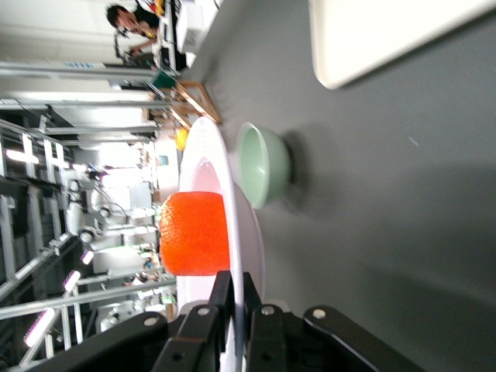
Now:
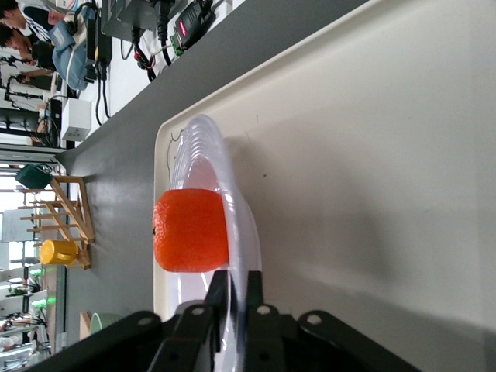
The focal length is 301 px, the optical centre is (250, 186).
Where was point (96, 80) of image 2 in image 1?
out of view
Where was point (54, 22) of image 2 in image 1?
out of view
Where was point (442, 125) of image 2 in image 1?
out of view
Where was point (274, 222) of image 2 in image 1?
out of view
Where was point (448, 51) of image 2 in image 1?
out of view
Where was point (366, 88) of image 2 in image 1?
out of view
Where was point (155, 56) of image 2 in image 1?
out of view
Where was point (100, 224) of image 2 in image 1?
[227, 98]
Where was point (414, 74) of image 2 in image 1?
out of view
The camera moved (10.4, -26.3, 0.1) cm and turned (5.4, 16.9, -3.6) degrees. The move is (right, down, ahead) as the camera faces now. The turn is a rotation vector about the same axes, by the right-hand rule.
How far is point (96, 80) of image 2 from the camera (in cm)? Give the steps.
In image 1: out of view, so can't triangulate
Depth by eye ≈ 91.6 cm
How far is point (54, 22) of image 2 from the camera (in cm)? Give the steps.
In image 1: out of view, so can't triangulate
Depth by eye ≈ 104.4 cm
